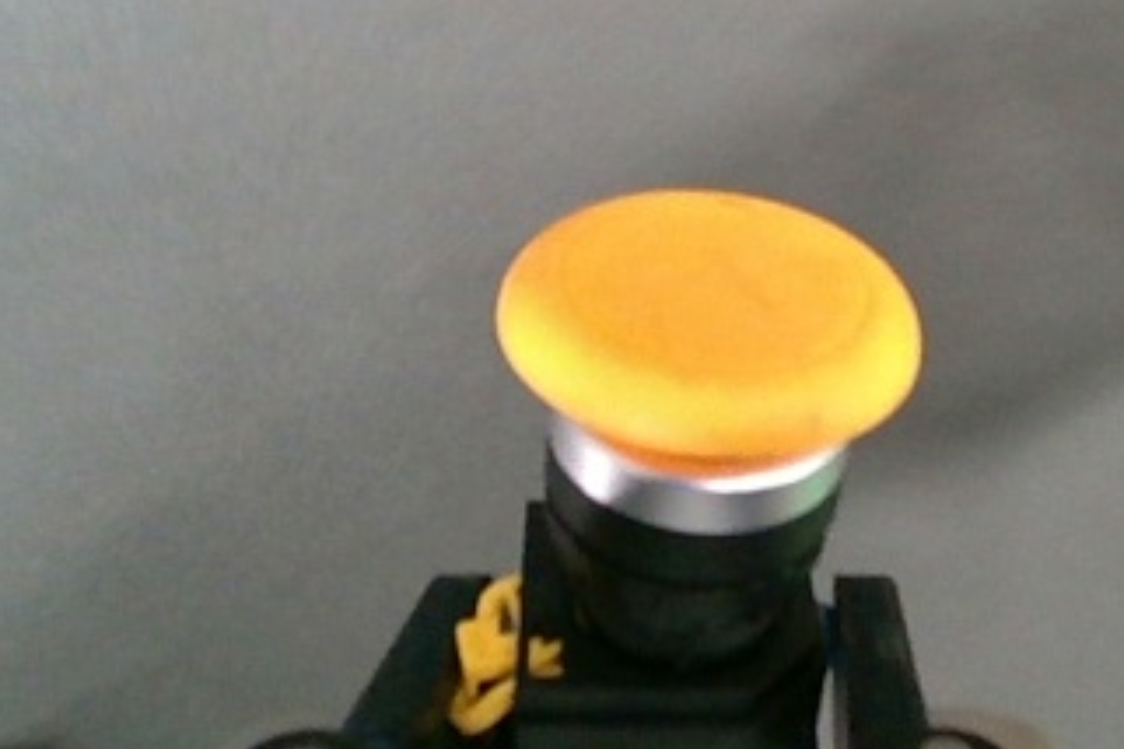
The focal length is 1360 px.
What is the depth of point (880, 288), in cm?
12.5
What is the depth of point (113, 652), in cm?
22.1
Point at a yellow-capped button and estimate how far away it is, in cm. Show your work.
Position in the image: (716, 330)
Opposite edges: (498, 332), (919, 332)
Apparent size = 919 - 498 = 421 px
Physical size: about 3.8 cm
Depth = focal length * physical size / apparent size = 1360 * 3.8 / 421 = 12.3 cm
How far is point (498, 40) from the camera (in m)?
0.19
